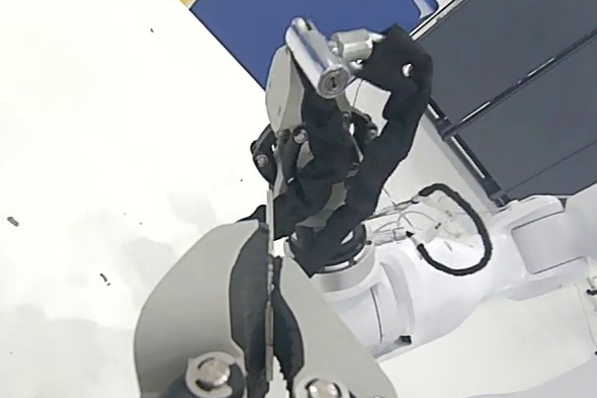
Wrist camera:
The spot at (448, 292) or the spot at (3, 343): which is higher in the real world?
The spot at (448, 292) is higher.
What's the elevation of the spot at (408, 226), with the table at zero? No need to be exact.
It's 189 mm up.
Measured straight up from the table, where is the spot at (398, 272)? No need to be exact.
It's 162 mm up.
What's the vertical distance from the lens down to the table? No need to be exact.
The camera is at 317 mm.
